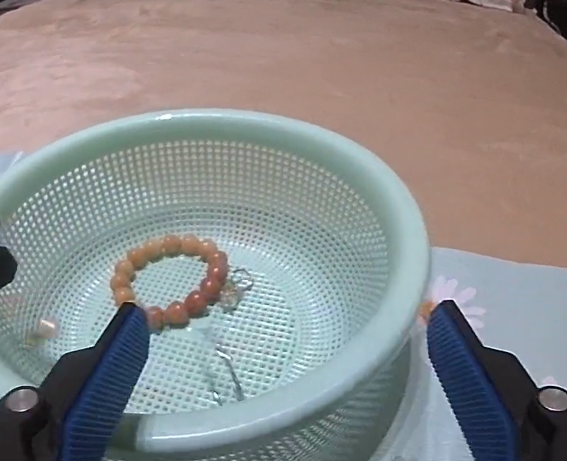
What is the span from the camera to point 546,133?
1.391ft

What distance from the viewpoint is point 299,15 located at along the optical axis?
0.794 meters

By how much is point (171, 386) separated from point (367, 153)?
0.488 ft

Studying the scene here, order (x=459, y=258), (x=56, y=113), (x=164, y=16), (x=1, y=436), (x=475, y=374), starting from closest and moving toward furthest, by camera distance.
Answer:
(x=1, y=436), (x=475, y=374), (x=459, y=258), (x=56, y=113), (x=164, y=16)

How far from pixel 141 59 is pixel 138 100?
14.8cm

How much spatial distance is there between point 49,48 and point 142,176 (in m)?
0.538

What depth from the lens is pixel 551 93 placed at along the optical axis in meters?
0.530

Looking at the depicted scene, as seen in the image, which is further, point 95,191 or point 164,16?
point 164,16

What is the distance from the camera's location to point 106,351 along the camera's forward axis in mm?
93

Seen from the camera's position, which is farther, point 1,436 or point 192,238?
point 192,238

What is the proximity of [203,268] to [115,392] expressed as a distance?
17.2 cm

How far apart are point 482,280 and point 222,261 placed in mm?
153

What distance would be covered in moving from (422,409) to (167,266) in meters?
0.163

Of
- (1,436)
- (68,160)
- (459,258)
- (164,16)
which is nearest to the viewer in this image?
(1,436)

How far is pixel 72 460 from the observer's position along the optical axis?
6.8 cm

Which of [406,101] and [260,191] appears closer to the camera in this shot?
[260,191]

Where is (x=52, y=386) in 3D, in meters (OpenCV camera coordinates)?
(-0.047, 0.033, 0.081)

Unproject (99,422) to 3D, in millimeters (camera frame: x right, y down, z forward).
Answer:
(-38, 41, 83)

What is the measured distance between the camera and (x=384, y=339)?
0.440 ft

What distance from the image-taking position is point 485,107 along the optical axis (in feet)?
1.518

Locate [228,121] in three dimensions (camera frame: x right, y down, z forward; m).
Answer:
(-0.032, -0.064, 0.258)

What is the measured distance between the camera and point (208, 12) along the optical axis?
788mm

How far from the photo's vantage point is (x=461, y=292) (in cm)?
24.1
